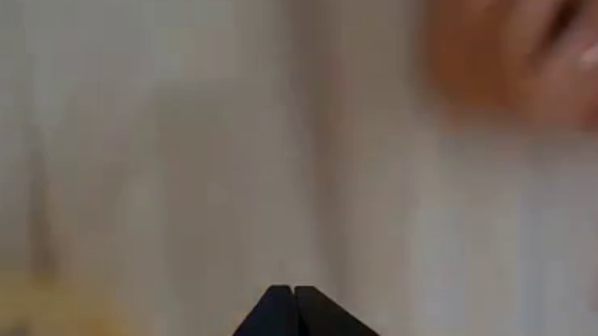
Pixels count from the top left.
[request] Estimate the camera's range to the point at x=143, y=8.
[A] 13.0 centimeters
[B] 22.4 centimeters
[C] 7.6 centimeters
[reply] B
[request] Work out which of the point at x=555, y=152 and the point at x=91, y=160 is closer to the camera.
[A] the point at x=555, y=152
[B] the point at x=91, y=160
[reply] B
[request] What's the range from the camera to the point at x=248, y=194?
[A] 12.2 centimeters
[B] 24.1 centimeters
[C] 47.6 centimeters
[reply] B
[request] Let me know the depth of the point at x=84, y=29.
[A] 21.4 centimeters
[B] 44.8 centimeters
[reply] A
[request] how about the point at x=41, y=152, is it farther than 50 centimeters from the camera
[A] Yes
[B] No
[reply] B
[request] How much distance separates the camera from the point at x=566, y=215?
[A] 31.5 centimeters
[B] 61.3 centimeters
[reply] A
